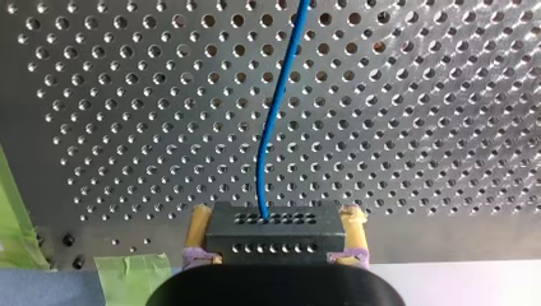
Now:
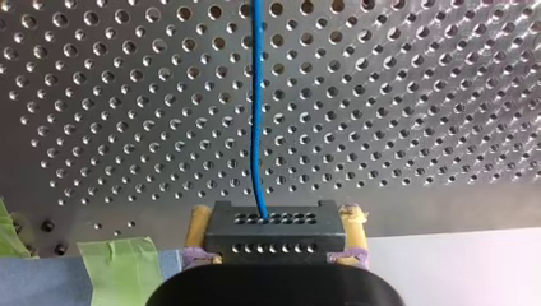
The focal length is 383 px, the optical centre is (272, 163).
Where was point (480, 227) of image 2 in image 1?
[482, 257]
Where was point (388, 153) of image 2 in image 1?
[394, 183]
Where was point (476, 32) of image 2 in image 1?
[478, 75]
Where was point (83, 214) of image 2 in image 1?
[102, 230]
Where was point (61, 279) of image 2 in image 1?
[75, 292]
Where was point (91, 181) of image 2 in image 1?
[113, 199]
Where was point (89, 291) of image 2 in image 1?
[102, 304]
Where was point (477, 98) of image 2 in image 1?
[479, 135]
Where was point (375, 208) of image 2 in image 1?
[380, 234]
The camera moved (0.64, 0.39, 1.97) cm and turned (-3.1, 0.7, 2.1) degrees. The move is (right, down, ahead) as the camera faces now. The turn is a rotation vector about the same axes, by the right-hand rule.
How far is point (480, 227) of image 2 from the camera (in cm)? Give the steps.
Same point in image 1: (482, 257)
Lens distortion: small
Corrected for the turn = (482, 257) rotated by (3.1, -0.7, -2.1) degrees = (477, 227)
Parallax in x = 477 - 480 = -3 px, too small to triangulate
Depth by eye ≈ 37.6 cm
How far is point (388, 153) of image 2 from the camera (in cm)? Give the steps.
Same point in image 1: (394, 183)
Lens distortion: small
Corrected for the turn = (394, 183) rotated by (3.1, -0.7, -2.1) degrees = (389, 158)
Parallax in y = 158 - 153 = 5 px, too small to triangulate
Depth by eye ≈ 32.0 cm
